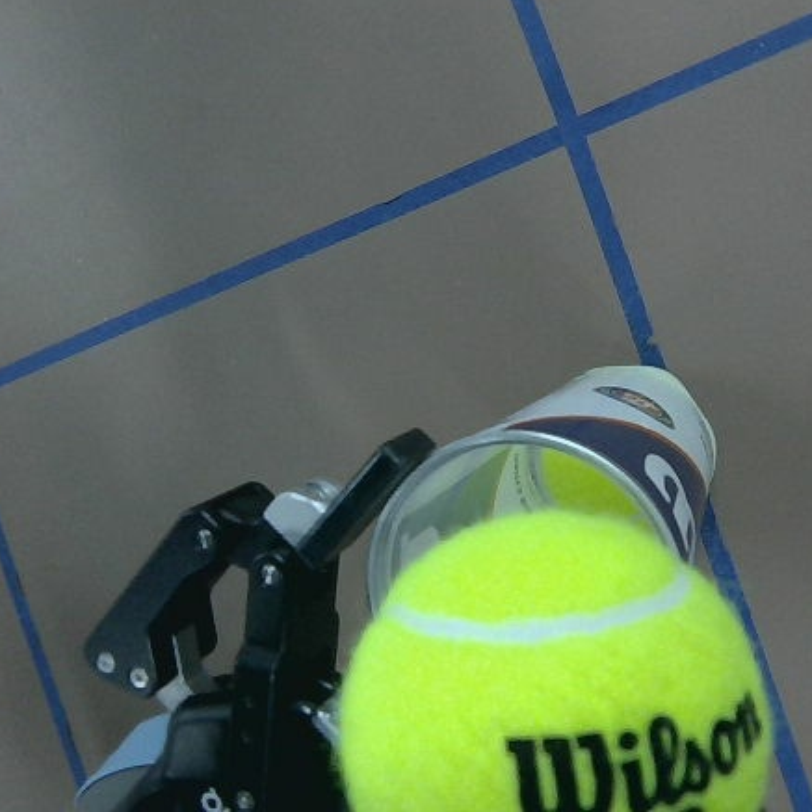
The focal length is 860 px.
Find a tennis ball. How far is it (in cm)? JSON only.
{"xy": [547, 664], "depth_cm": 10.6}
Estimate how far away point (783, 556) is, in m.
0.384
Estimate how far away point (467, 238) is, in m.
0.414
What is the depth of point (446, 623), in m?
0.119
